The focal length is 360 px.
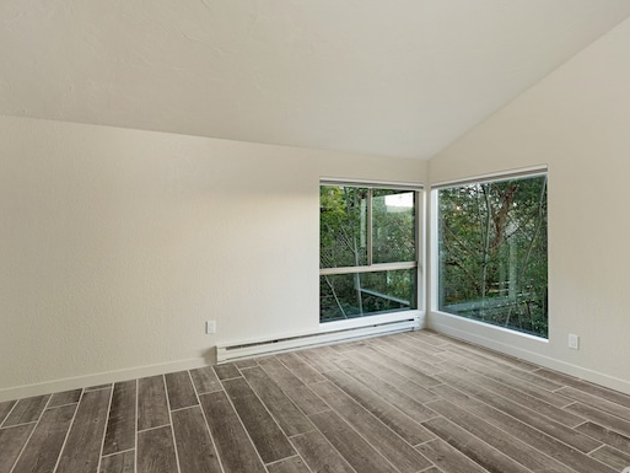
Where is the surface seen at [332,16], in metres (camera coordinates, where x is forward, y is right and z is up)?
(2.27, 0.11, 1.38)

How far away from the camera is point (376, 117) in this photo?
3.43m

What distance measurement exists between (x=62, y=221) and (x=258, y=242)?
5.25 ft

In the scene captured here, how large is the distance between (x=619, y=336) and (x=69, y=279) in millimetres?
4283

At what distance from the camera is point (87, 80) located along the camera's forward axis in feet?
8.19

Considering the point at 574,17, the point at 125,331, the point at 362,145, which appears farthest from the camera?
the point at 362,145

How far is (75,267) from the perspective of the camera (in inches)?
114

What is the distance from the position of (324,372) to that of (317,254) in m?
1.23

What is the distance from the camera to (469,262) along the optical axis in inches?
162

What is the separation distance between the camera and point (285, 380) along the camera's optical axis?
9.89 ft

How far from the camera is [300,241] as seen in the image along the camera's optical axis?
3.80 meters

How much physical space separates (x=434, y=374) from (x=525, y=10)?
2816mm

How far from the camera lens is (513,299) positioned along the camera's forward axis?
362 centimetres

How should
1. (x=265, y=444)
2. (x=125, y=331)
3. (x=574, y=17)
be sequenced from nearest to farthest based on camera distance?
(x=265, y=444), (x=574, y=17), (x=125, y=331)

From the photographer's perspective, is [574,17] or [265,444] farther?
[574,17]

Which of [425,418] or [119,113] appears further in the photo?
[119,113]

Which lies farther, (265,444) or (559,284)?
(559,284)

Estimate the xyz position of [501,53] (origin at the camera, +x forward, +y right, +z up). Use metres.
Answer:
(2.79, 1.45, 1.42)

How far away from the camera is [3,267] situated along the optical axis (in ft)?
8.79

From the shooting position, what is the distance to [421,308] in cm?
457

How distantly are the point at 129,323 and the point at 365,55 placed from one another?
9.33 feet

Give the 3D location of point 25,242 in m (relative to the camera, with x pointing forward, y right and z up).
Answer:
(2.73, -2.17, -0.05)

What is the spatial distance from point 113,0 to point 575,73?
3377 millimetres
